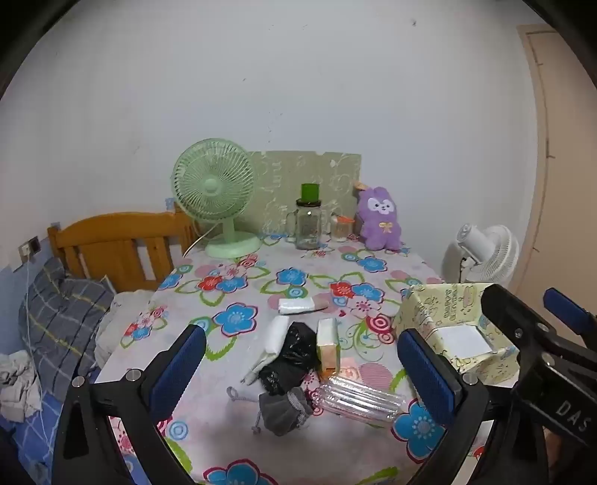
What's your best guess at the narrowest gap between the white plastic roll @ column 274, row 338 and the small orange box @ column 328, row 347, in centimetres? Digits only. 3.5
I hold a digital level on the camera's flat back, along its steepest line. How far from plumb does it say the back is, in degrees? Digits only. 22
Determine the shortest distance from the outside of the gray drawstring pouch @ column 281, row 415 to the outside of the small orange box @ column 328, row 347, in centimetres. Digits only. 3.7
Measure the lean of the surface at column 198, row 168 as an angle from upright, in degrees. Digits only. 7
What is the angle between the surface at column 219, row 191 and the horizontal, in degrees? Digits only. 79
